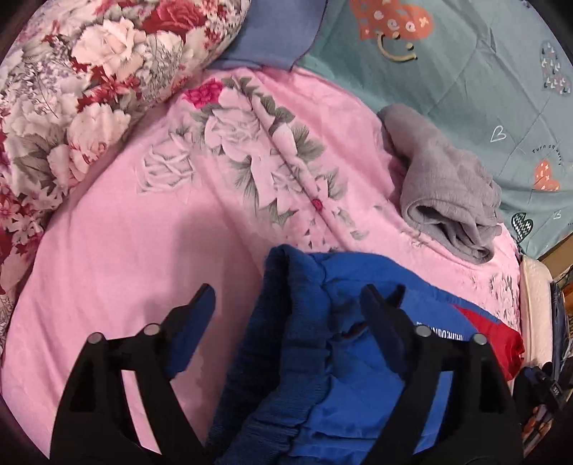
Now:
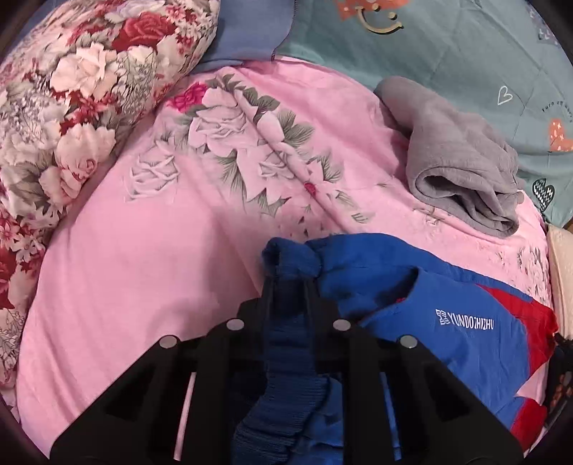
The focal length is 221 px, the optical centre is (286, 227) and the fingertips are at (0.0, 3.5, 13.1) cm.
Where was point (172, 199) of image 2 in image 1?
[187, 197]
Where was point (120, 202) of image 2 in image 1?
[131, 193]
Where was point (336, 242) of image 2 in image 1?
[337, 257]
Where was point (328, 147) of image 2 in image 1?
[336, 167]
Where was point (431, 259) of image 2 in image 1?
[414, 278]
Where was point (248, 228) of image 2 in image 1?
[259, 235]
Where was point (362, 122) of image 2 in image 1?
[367, 146]
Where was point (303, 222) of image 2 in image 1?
[308, 234]
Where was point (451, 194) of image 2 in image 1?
[437, 222]
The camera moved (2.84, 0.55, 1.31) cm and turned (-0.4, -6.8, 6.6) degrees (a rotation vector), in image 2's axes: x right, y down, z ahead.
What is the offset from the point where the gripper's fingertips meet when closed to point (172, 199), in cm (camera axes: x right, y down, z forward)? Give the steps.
In image 1: (187, 197)
Lens distortion: too large to triangulate
Depth by eye ~ 15.9 cm
Right of the camera ~ -9.1 cm
Down from the camera ~ -2.3 cm
From the fingertips = (right, down, depth) - fingertips = (-9.1, -2.3, 15.9) - (0.0, 3.5, 13.1) = (-9.1, -5.8, 2.8) cm
Between the fingers? no
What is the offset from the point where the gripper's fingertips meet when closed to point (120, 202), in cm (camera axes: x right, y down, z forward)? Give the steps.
In image 1: (131, 193)
Lens distortion: too large to triangulate
Depth by eye ~ 14.8 cm
Right of the camera ~ -14.1 cm
Down from the camera ~ -2.1 cm
From the fingertips = (right, down, depth) - fingertips = (-14.1, -2.1, 14.8) - (0.0, 3.5, 13.1) = (-14.1, -5.6, 1.7) cm
Between the fingers? no
